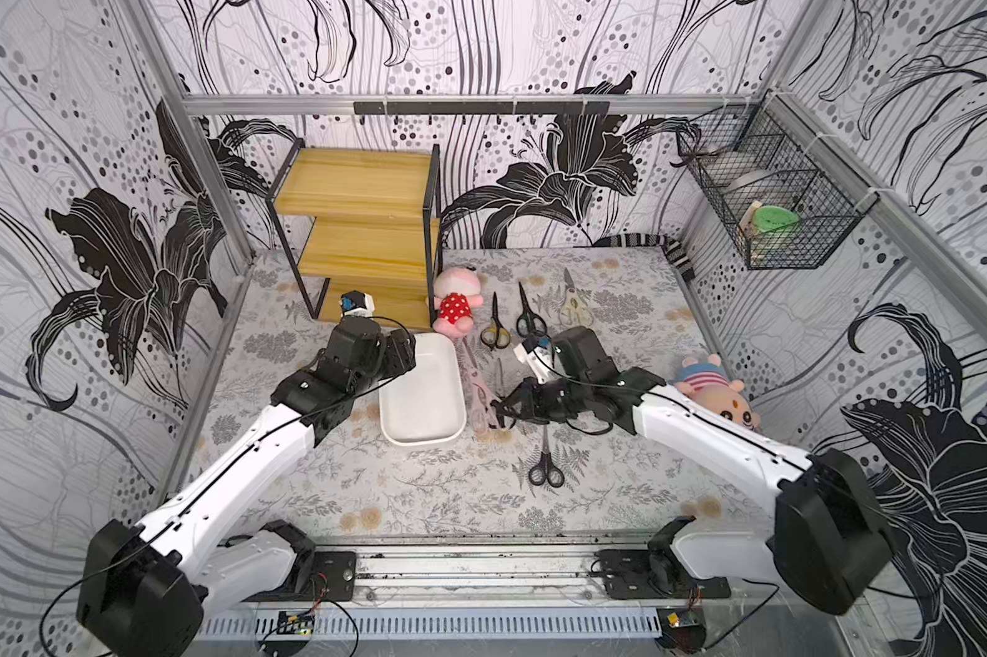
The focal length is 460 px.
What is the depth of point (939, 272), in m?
0.594
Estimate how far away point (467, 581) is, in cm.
75.5
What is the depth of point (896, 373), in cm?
68.4
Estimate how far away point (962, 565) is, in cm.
59.2
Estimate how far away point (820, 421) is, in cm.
81.7
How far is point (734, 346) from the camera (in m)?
1.056
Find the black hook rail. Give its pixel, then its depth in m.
(360, 107), 0.919 m
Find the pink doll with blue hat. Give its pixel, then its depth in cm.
(707, 383), 91.3 cm
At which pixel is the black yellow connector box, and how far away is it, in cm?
(677, 628), 72.6 cm
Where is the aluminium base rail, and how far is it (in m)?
(384, 575), 0.768 m
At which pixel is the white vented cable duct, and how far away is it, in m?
(601, 622), 0.711 m
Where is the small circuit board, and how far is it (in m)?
(297, 625), 0.739 m
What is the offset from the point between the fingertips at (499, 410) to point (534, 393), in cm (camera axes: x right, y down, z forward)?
4.6, -4.9, -8.4
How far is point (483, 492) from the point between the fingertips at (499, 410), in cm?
16.4
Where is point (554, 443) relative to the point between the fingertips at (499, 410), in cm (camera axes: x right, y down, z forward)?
12.1, 8.8, 8.8
